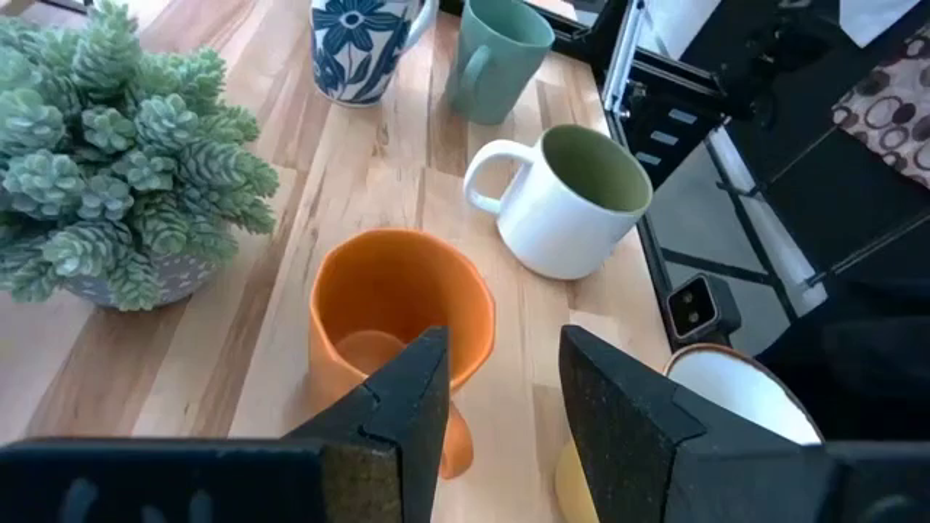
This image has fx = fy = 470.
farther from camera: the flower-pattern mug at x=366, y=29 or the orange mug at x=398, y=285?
The flower-pattern mug
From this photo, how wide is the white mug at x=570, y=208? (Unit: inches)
4.4 inches
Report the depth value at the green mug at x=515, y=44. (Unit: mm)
415 millimetres
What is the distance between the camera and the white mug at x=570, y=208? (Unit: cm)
33.4 centimetres
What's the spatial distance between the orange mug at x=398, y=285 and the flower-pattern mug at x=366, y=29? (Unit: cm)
22.8 centimetres
